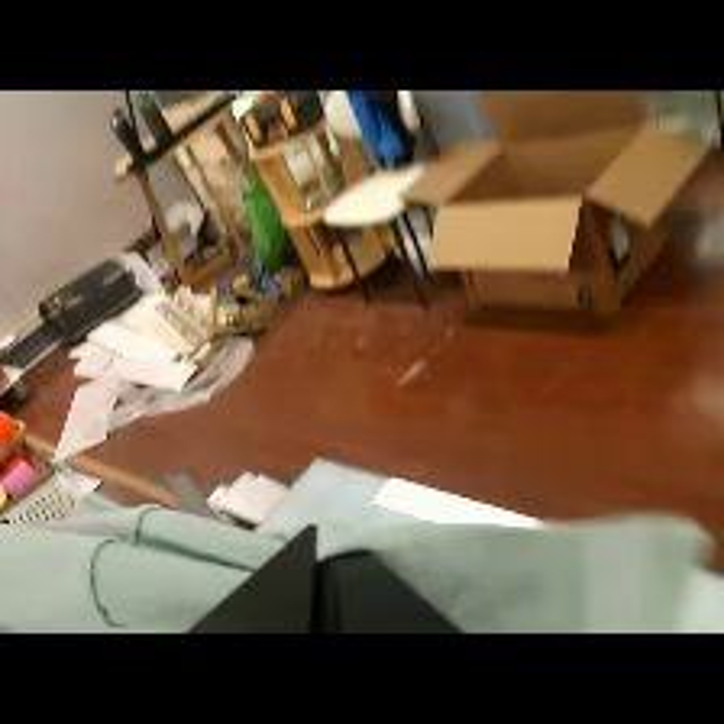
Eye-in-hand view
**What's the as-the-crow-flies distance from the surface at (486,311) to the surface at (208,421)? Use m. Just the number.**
0.51

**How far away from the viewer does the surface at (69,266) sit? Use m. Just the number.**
2.29

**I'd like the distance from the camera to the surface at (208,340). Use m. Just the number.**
1.53

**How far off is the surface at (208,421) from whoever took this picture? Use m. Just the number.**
1.30

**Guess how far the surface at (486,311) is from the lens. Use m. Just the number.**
1.17

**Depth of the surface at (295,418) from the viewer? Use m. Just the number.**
1.18

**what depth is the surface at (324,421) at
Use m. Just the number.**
1.14

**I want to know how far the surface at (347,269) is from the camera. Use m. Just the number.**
1.46

